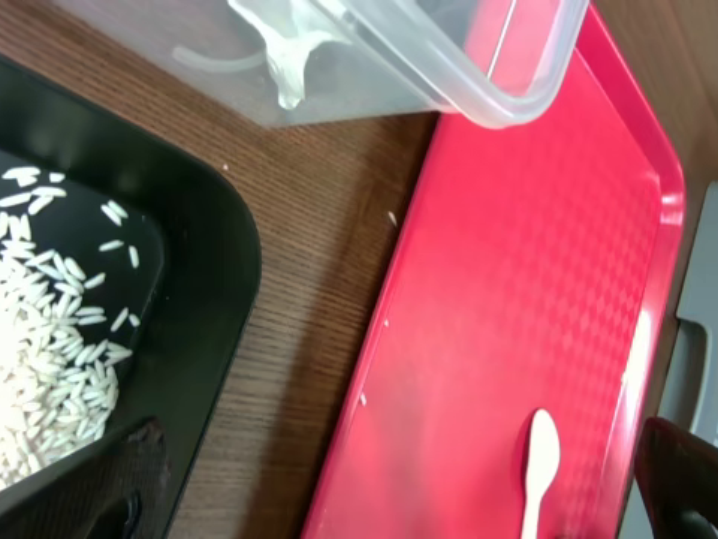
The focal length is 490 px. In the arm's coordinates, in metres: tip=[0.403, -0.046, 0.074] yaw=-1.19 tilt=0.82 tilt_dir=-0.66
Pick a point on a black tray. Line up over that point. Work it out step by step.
Black tray: at (18, 113)
Spot straight below the gripper: (222, 356)
Gap right in the image ≈ -0.053 m
Gap up in the image ≈ 0.065 m
Image right, in the arm's axes = (cos(yaw), sin(yaw)) = (cos(-1.19), sin(-1.19)) = (0.372, -0.928)
Image up, in the arm's axes = (-sin(yaw), cos(yaw)) = (0.928, 0.372)
Move = gap right × image right + gap up × image up = -0.053 × (0.372, -0.928) + 0.065 × (0.928, 0.372) = (0.041, 0.073) m
Goal = tip + move = (0.403, -0.046) + (0.041, 0.073) = (0.444, 0.027) m
Distance to move = √(0.041² + 0.073²) = 0.084 m
Lined up already (within 0.02 m)? 0.084 ≥ 0.02, so no
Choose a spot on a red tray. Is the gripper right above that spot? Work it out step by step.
Red tray: at (516, 321)
Spot straight below the gripper: (222, 356)
Gap right in the image ≈ 0.168 m
Gap up in the image ≈ -0.007 m (measured in the arm's xy plane; from this camera angle, the point appears above the landing spot)
Image right, in the arm's axes = (cos(yaw), sin(yaw)) = (cos(-1.19), sin(-1.19)) = (0.372, -0.928)
Image up, in the arm's axes = (-sin(yaw), cos(yaw)) = (0.928, 0.372)
Move = gap right × image right + gap up × image up = 0.168 × (0.372, -0.928) + (-0.007) × (0.928, 0.372) = (0.056, -0.159) m
Goal = tip + move = (0.403, -0.046) + (0.056, -0.159) = (0.459, -0.205) m
Distance to move = √(0.056² + (-0.159)²) = 0.169 m
Lined up (within 0.02 m)? 0.169 ≥ 0.02, so no
